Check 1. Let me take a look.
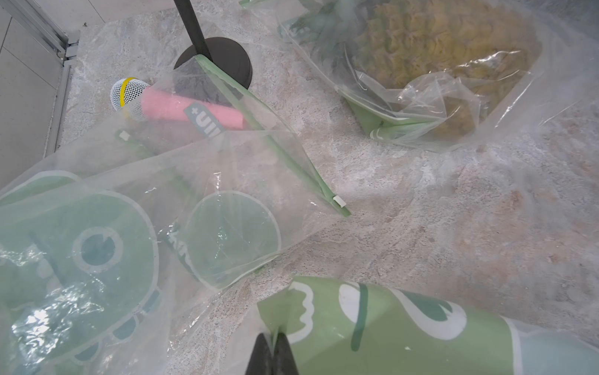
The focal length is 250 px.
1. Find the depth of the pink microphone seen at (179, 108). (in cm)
Around 30.3 cm.
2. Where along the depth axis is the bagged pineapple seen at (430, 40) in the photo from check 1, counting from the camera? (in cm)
Around 23.0 cm.
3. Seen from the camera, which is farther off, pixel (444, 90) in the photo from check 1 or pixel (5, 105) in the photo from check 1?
Pixel (5, 105) in the photo from check 1.
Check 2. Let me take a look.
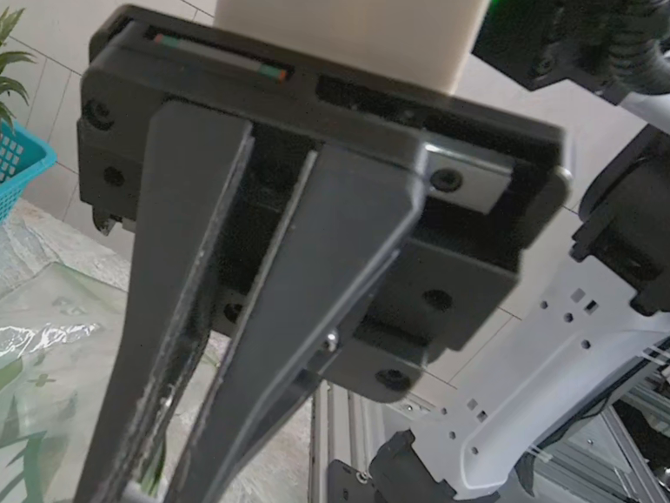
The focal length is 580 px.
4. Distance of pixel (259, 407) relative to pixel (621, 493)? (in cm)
Around 104.2 cm.
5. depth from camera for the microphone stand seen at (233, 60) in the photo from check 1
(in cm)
Around 34.1 cm.
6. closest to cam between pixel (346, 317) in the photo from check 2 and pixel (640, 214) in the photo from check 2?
Pixel (346, 317) in the photo from check 2.
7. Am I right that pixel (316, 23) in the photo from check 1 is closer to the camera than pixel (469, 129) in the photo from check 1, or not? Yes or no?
No.
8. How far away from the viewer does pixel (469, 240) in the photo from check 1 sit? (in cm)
Around 26.8 cm.
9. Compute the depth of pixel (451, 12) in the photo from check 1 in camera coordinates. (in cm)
Around 23.4 cm.
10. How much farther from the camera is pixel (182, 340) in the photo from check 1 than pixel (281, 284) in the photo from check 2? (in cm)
13.0 cm.
